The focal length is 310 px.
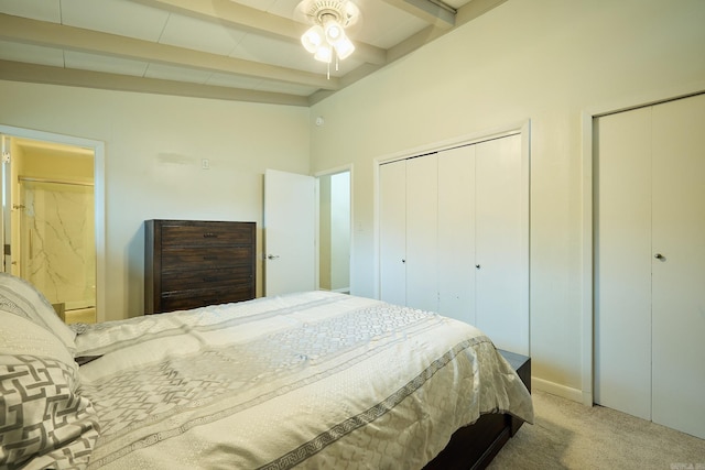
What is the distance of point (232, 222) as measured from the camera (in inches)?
131

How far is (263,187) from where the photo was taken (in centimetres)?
408

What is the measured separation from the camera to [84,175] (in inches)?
183

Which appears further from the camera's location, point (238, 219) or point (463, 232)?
point (238, 219)

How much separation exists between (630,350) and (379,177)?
256 cm

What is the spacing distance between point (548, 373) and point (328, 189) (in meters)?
4.12

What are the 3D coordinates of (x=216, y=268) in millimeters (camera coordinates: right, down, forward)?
(-1398, 340, 3213)

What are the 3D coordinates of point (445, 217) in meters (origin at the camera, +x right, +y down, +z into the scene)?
(0.87, -0.17, 2.94)

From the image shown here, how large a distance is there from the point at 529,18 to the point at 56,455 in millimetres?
3341

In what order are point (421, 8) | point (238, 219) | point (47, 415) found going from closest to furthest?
point (47, 415)
point (421, 8)
point (238, 219)

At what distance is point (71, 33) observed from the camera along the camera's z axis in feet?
7.89

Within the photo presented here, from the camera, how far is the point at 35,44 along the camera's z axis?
237 cm

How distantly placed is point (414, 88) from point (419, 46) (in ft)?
1.26

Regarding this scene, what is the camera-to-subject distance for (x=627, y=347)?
6.61 ft

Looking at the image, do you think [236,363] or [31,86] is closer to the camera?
[236,363]

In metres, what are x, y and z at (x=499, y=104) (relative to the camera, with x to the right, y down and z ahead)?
(1.20, -1.07, 2.56)

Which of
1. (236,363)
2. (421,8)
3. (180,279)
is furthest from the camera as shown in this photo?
(180,279)

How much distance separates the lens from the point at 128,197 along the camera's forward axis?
3219mm

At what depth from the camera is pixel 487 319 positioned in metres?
2.67

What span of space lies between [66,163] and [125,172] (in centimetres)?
225

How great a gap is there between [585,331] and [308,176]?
3429mm

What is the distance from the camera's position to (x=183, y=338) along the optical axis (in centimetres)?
141
